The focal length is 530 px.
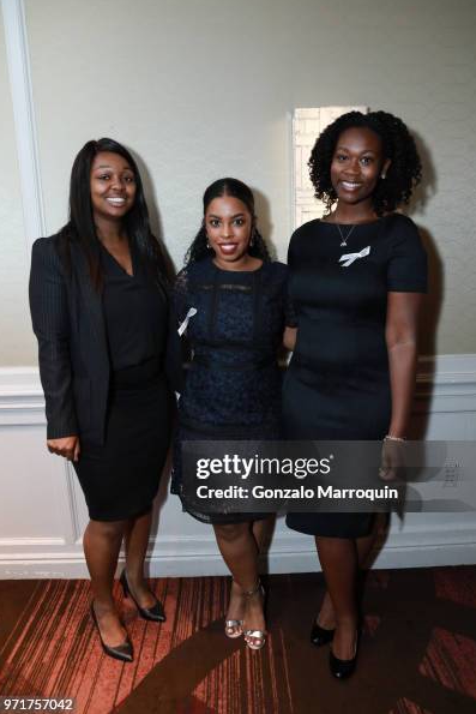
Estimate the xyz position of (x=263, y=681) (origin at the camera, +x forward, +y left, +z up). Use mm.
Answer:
(1812, -85, -1097)

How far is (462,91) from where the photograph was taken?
1940 millimetres

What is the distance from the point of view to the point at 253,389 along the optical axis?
1735mm

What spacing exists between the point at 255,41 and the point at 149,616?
218 centimetres

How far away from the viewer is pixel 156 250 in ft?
6.08

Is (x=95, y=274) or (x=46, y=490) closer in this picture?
(x=95, y=274)

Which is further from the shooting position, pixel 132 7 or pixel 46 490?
pixel 46 490

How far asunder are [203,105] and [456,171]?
977mm

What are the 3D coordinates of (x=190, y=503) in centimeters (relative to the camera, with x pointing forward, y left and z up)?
(185, 17, -51)

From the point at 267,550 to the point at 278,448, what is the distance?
783 mm

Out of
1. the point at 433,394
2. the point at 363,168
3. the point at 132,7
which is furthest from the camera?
the point at 433,394

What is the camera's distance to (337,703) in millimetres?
1724

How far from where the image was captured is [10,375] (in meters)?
2.15

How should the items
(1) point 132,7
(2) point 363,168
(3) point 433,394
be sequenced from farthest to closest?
1. (3) point 433,394
2. (1) point 132,7
3. (2) point 363,168

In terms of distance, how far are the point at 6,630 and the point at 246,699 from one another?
0.97 meters

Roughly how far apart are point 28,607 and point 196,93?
6.93 ft

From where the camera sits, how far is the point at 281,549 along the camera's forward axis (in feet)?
7.72

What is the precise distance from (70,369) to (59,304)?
0.69ft

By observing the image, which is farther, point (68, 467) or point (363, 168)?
point (68, 467)

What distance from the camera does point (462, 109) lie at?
1954 mm

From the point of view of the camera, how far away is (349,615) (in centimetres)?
187

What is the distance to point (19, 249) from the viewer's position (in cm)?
206

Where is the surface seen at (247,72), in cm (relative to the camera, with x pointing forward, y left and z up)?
(191, -3, 102)
